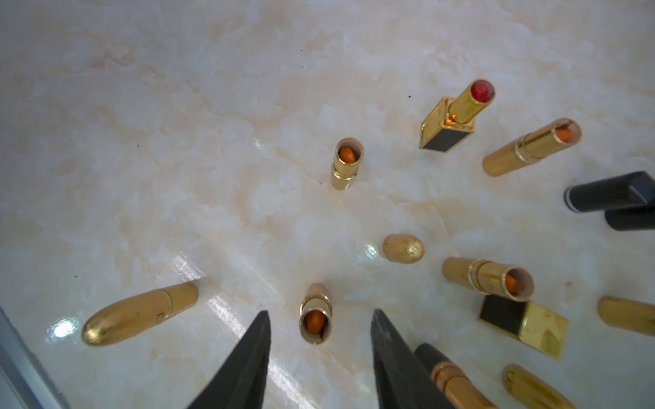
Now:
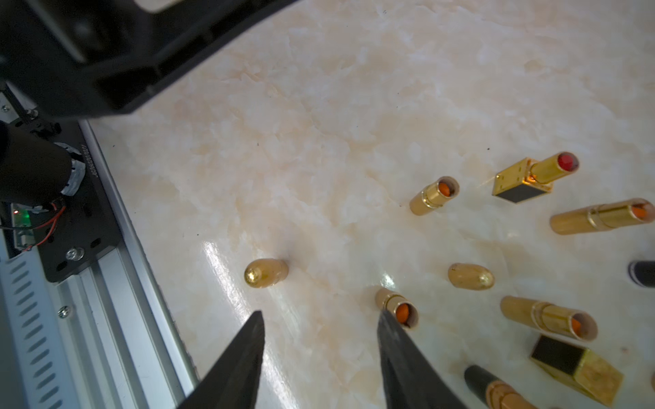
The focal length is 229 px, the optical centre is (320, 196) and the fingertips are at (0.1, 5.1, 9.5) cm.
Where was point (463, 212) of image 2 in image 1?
[390, 175]
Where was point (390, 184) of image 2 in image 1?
[305, 160]
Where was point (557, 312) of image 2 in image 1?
[492, 271]
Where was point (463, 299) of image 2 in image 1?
[402, 273]
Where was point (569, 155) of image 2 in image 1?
[483, 84]
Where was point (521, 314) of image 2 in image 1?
[460, 277]
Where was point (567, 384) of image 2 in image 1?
[517, 340]
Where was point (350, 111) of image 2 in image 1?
[248, 83]
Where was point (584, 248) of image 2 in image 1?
[520, 185]
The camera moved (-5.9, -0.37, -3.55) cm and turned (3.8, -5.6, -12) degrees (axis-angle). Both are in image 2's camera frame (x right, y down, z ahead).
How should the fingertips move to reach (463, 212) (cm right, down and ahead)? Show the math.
Same point in image 1: (390, 175)
Lens distortion: small
Without the rotation = (390, 175) rotated by (-3.8, 5.6, 12) degrees = (416, 208)
Disparity in x = 416 − 463 = -47 px
Pixels from centre = 416 − 320 = 96 px
Depth = (focal length × move right − pixels from centre × move ahead) ÷ disparity = (229 × (-5.9) − 96 × (-3.55)) ÷ (-47) = (-1351.1 − (-340.8)) ÷ (-47) = -1010.3 ÷ (-47) = 21.5 cm
Right of the camera = (x − centre x) × depth ÷ focal length = (463 − 320) × 21.5 ÷ 229 = 13.4 cm
Down from the camera = (y − centre y) × depth ÷ focal length = (212 − 196) × 21.5 ÷ 229 = 1.5 cm
From the fingertips = (right, down, depth) − fingertips = (13.4, 1.5, 21.5) − (0.1, 5.1, 9.5) = (13.3, -3.6, 12.0) cm
Is that point where the fingertips would close? no
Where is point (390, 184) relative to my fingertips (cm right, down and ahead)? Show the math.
Same point in image 1: (305, 160)
Lens distortion: small
Without the rotation = (305, 160) rotated by (-3.8, 5.6, 12) degrees = (333, 175)
Disparity in x = 333 − 390 = -57 px
Pixels from centre = 333 − 320 = 13 px
Depth = (focal length × move right − pixels from centre × move ahead) ÷ disparity = (229 × (-5.9) − 13 × (-3.55)) ÷ (-57) = (-1351.1 − (-46.15)) ÷ (-57) = -1304.95 ÷ (-57) = 22.9 cm
Right of the camera = (x − centre x) × depth ÷ focal length = (390 − 320) × 22.9 ÷ 229 = 7.0 cm
Down from the camera = (y − centre y) × depth ÷ focal length = (184 − 196) × 22.9 ÷ 229 = -1.2 cm
From the fingertips = (right, down, depth) − fingertips = (7.0, -1.2, 22.9) − (0.1, 5.1, 9.5) = (6.9, -6.3, 13.4) cm
Is that point where the fingertips would close? no
